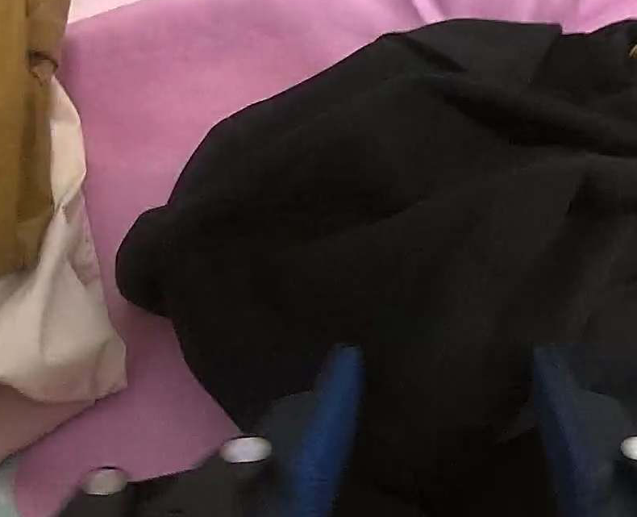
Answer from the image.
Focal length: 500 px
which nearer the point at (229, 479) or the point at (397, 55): point at (229, 479)
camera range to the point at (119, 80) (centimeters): 28.5
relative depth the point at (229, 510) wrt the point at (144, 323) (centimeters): -13.7
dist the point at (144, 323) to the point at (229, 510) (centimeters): 15.0
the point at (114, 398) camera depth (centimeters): 18.1
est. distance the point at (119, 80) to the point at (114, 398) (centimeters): 20.0
